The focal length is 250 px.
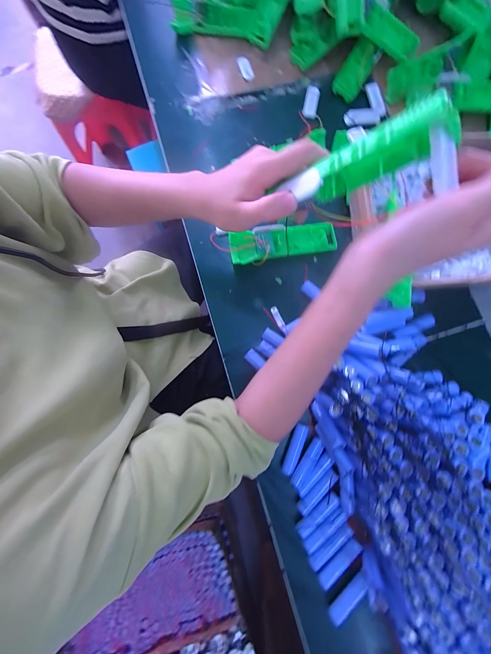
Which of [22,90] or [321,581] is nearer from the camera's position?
[321,581]

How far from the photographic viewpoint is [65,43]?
2.266 ft

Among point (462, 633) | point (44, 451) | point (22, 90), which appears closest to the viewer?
point (44, 451)

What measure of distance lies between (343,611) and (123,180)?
0.586 metres

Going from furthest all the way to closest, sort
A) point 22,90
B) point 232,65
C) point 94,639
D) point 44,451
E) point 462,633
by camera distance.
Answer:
point 22,90 → point 94,639 → point 232,65 → point 462,633 → point 44,451

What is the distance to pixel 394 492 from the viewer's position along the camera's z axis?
27.7 centimetres

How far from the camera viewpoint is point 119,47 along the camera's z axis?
67.6cm

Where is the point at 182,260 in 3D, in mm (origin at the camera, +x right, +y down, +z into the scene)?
(-143, -157, 586)

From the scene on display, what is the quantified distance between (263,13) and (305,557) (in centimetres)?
86.2

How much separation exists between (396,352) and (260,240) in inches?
9.97

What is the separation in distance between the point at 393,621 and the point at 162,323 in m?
0.485

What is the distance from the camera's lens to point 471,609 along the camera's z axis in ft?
0.841

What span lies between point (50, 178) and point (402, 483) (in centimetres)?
53.7

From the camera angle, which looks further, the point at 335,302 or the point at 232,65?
the point at 232,65

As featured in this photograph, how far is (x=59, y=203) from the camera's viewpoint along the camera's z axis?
0.314 m

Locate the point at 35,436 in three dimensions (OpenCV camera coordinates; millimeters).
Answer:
(-141, 74, 174)

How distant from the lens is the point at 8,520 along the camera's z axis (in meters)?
0.135

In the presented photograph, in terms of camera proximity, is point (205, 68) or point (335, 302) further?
point (205, 68)

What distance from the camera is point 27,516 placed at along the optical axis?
0.139m

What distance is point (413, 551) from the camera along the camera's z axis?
0.265 metres

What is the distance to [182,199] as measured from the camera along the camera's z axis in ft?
0.864

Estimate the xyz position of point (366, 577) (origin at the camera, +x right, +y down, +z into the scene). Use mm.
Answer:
(135, 277, 270)

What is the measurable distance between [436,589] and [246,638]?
2.657 ft
